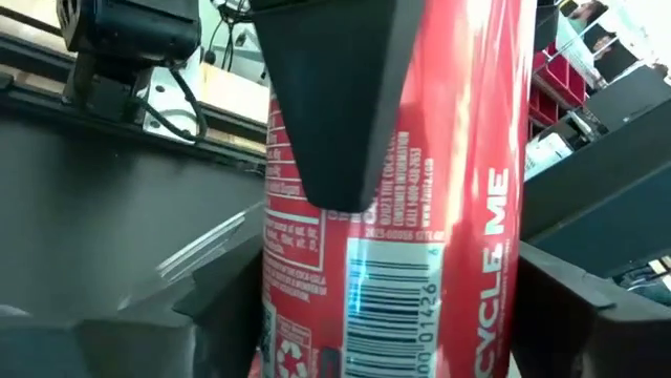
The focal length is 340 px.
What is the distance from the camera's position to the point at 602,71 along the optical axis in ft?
10.421

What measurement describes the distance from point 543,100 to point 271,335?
398.8 centimetres

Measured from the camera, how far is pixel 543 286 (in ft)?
0.255

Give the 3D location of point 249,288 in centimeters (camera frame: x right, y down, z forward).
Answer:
(-2.3, 2.5, 8.6)

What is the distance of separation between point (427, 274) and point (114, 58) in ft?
1.071

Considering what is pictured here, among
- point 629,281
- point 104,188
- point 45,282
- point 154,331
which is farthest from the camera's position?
point 629,281

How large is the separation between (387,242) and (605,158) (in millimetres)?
1298

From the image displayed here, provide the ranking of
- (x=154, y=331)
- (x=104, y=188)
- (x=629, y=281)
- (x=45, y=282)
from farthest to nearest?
(x=629, y=281) > (x=104, y=188) > (x=45, y=282) > (x=154, y=331)

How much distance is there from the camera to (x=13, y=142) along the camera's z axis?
0.271 m

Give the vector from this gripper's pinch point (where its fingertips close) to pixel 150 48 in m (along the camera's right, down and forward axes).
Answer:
(-0.163, -0.132, 0.159)

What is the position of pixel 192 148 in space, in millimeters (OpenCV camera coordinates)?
(-162, -46, 369)

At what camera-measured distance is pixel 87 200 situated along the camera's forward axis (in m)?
0.281

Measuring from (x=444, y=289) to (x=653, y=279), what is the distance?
9.064 ft

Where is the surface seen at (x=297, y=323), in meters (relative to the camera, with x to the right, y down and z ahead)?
(-0.009, 0.029, 0.073)

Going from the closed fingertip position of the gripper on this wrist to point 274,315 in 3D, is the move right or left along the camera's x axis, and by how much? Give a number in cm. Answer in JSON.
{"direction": "left", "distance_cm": 2.6}

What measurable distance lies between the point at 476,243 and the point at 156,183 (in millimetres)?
334

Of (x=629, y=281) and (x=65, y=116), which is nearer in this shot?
(x=65, y=116)

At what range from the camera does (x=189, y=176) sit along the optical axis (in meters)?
0.358

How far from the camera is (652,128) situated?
3.258 ft

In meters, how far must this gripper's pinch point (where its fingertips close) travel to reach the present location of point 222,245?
0.268

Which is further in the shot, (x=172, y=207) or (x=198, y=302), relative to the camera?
(x=172, y=207)

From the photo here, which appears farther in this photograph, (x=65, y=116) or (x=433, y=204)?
(x=65, y=116)

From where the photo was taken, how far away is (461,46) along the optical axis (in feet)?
0.210

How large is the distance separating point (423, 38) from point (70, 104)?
0.364 metres

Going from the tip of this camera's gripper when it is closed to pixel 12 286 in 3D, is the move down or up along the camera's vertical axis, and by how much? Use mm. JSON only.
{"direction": "down", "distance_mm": 45}

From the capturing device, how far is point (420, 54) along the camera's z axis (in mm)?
63

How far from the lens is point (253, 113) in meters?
0.456
